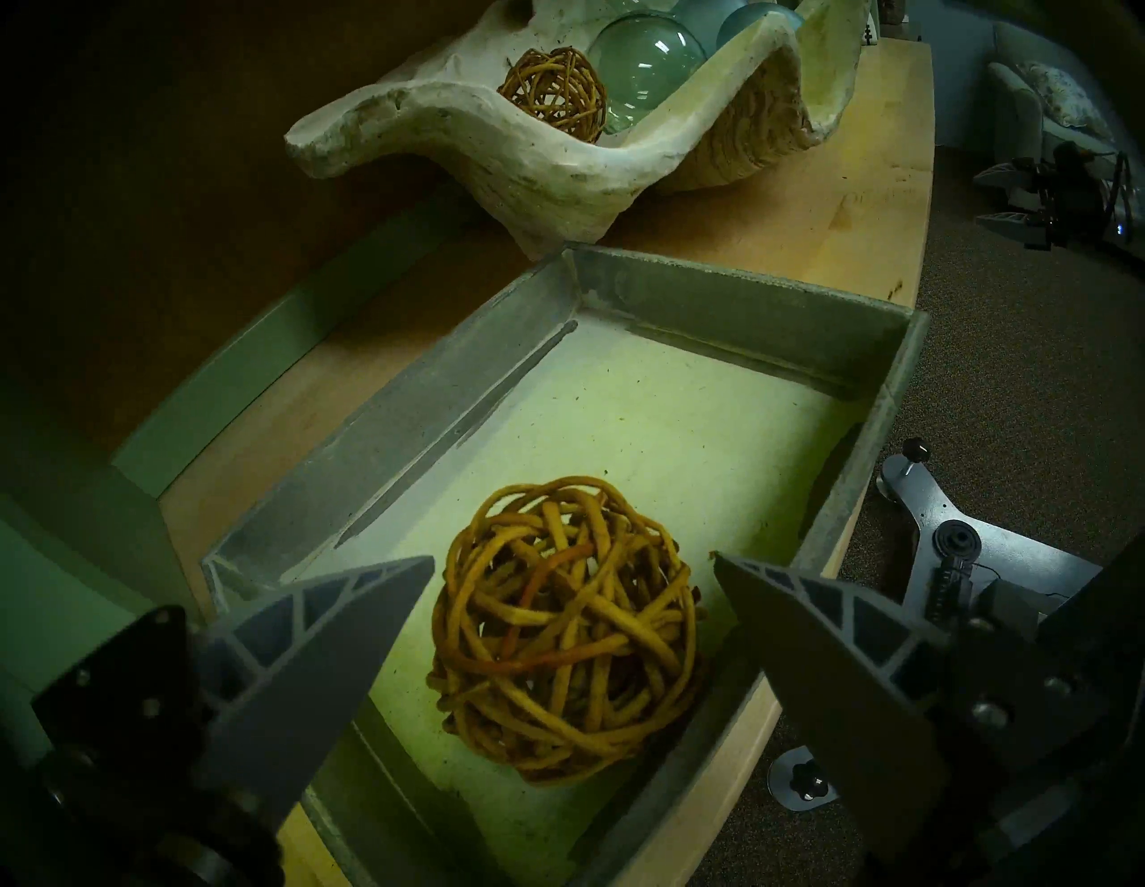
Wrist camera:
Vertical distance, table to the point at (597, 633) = 6.9 centimetres
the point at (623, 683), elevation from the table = 5.2 centimetres
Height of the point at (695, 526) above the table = 0.0 centimetres
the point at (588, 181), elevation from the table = 9.7 centimetres
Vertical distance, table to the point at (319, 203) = 9.7 centimetres
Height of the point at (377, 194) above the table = 7.5 centimetres
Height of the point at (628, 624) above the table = 7.0 centimetres
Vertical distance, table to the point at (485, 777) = 0.0 centimetres
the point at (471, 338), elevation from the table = 4.3 centimetres
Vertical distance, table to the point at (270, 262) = 8.0 centimetres
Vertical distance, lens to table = 17.1 centimetres
